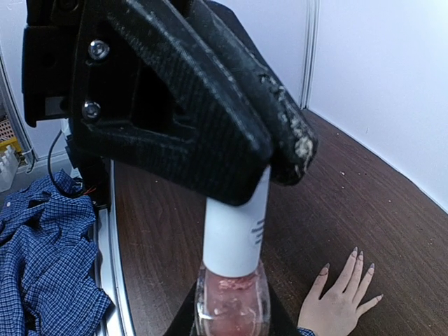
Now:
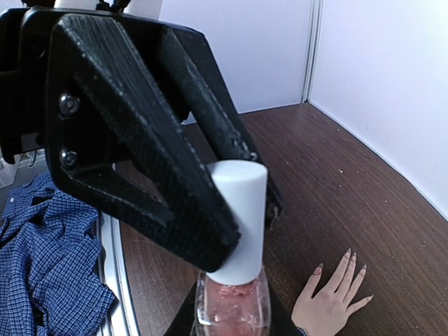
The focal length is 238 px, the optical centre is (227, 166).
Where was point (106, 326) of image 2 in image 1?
[101, 332]
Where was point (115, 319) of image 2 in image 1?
[110, 325]
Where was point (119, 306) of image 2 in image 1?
[115, 312]
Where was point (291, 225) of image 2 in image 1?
[294, 226]
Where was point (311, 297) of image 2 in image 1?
[319, 298]
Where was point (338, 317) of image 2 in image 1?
[348, 318]
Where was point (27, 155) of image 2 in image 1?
[25, 161]
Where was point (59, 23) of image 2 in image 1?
moved
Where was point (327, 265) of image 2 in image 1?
[333, 266]
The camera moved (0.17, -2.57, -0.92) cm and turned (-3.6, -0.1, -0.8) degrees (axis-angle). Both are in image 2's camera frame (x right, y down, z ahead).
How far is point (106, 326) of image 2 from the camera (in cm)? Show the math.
Same point in image 1: (101, 332)
Lens distortion: too large to triangulate
Estimated depth ≈ 27.7 cm
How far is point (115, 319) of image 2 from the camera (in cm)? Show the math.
Same point in image 1: (110, 325)
Lens distortion: too large to triangulate
Estimated depth ≈ 28.9 cm
